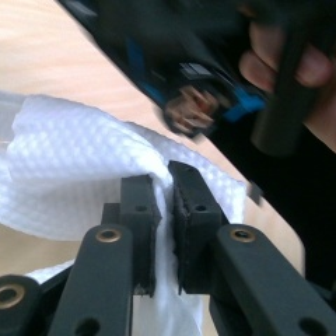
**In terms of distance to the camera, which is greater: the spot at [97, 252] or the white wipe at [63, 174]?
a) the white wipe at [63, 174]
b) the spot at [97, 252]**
a

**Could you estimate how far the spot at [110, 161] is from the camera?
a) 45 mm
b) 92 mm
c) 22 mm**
b

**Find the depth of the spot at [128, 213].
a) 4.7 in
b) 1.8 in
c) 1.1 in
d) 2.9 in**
d

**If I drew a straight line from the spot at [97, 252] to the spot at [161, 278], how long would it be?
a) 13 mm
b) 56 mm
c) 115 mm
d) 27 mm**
d

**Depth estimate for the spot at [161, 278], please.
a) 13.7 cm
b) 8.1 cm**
b

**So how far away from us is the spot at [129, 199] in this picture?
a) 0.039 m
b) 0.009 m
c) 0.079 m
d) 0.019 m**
c

